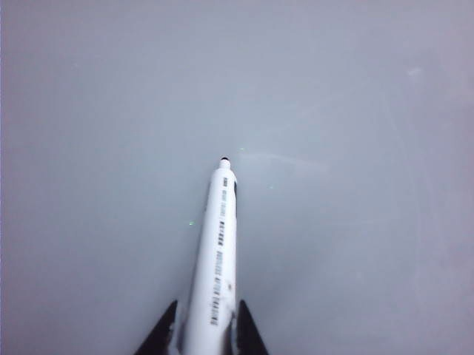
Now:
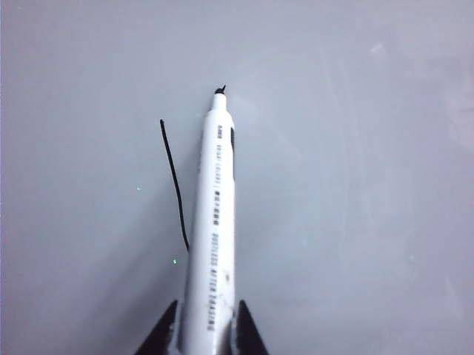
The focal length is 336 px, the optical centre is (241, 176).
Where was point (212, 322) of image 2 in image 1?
moved
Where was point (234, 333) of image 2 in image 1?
on the gripper
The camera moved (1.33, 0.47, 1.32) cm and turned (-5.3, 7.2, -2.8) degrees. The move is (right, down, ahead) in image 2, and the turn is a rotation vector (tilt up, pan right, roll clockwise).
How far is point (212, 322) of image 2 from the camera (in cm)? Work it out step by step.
Match in image 1: it moved, so can't triangulate
Depth ≈ 8.1 cm
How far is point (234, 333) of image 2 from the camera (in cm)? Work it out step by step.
Match in image 1: it moves with the camera, so can't triangulate
Depth ≈ 8.2 cm
